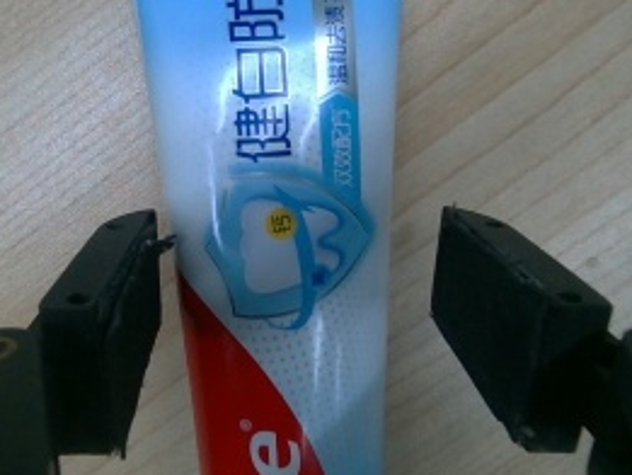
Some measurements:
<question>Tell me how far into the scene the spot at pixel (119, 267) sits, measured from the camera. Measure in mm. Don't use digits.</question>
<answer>seventy-five millimetres</answer>
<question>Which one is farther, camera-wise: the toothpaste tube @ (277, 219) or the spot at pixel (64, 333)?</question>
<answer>the toothpaste tube @ (277, 219)</answer>
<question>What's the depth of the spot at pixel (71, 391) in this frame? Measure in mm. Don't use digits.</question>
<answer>sixty-seven millimetres</answer>
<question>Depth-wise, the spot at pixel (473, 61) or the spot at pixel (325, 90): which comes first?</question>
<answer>the spot at pixel (325, 90)</answer>
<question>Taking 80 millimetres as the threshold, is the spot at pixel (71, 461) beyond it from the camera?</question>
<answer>yes</answer>
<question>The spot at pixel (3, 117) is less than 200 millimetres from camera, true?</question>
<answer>yes</answer>
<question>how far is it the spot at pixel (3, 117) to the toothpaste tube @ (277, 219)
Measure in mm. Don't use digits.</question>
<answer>sixty-nine millimetres</answer>
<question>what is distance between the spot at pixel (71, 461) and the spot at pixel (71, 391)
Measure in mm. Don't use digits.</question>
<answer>eighty-three millimetres</answer>
